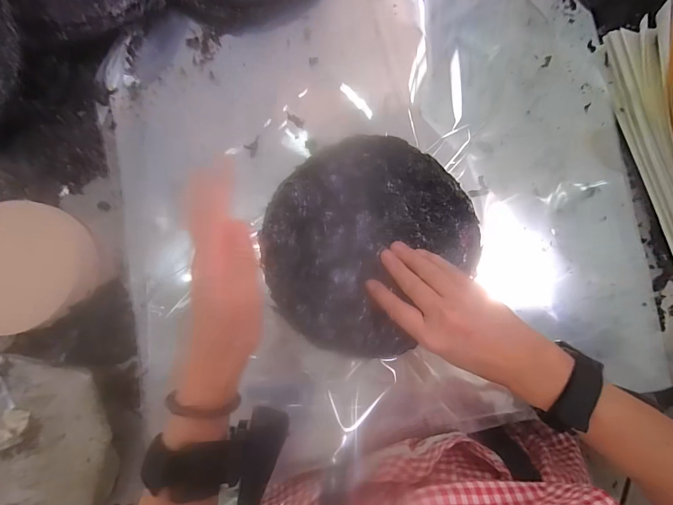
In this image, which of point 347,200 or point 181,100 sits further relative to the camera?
point 181,100

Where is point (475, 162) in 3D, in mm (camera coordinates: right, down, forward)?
(162, -104, 421)

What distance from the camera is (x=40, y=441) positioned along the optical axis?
39.9cm

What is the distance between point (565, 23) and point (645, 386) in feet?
1.43

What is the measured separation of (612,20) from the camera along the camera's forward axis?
0.43 meters

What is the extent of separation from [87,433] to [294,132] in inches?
14.59

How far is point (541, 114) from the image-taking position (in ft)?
1.41

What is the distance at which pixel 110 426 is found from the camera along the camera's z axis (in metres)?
0.40

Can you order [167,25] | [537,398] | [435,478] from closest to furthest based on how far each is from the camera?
[537,398]
[435,478]
[167,25]

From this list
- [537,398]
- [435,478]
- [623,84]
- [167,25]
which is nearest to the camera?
[537,398]

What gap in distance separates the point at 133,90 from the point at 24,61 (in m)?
0.10

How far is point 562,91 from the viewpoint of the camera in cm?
43.2

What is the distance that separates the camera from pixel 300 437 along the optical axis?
47.0 cm

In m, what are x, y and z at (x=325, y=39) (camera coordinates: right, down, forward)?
(-0.011, -0.259, 0.465)

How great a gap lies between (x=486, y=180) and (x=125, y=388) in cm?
44.8

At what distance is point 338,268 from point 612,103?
38.8cm

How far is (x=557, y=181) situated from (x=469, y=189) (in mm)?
106

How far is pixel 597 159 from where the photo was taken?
1.366 feet

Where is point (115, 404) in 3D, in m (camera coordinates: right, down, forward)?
(-0.219, 0.153, 0.410)

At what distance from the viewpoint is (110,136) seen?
471 millimetres

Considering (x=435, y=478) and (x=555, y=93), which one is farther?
(x=555, y=93)

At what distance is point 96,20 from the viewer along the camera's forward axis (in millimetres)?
432

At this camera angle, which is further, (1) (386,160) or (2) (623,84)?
(2) (623,84)
